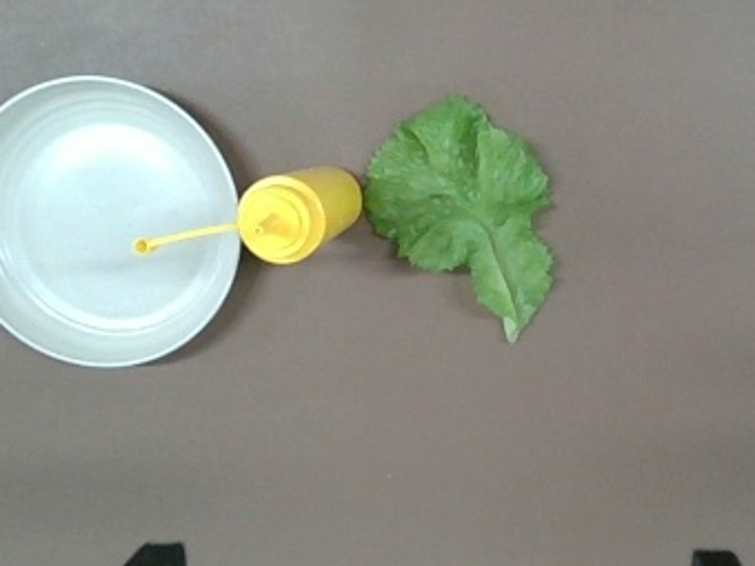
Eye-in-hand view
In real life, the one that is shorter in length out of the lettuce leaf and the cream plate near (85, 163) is the lettuce leaf.
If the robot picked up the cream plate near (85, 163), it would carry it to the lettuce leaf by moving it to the right in the frame.
